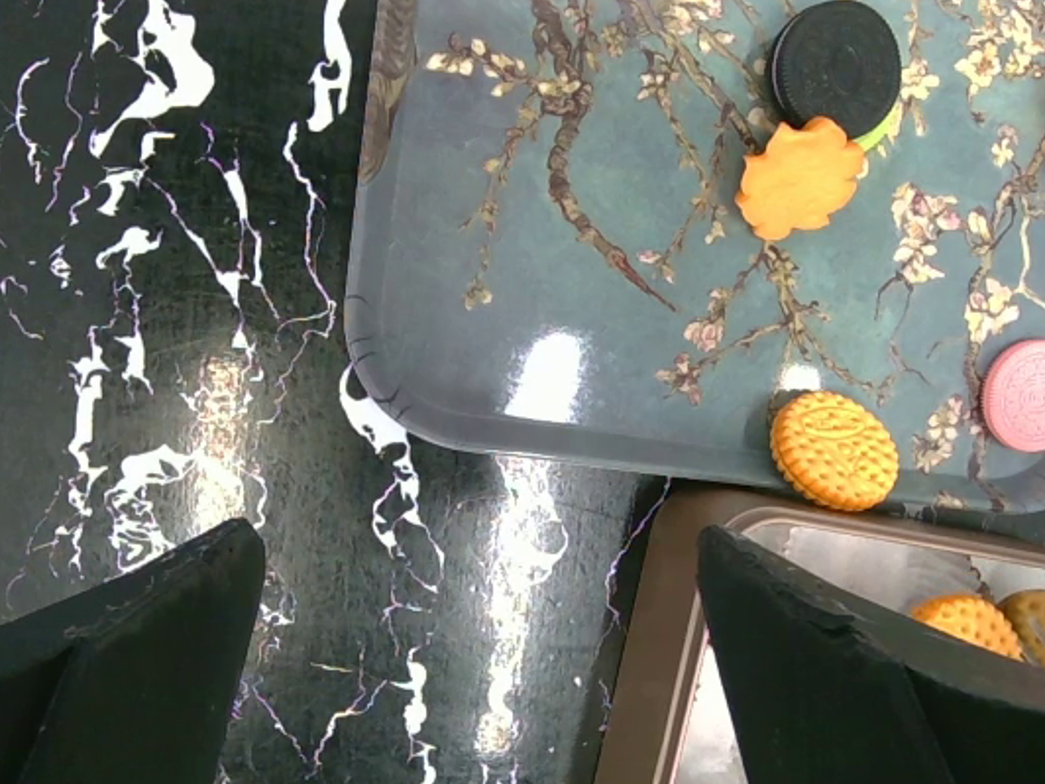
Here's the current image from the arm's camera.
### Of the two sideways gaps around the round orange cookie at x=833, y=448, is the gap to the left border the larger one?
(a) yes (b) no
(a) yes

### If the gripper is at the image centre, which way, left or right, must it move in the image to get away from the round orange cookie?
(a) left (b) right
(a) left

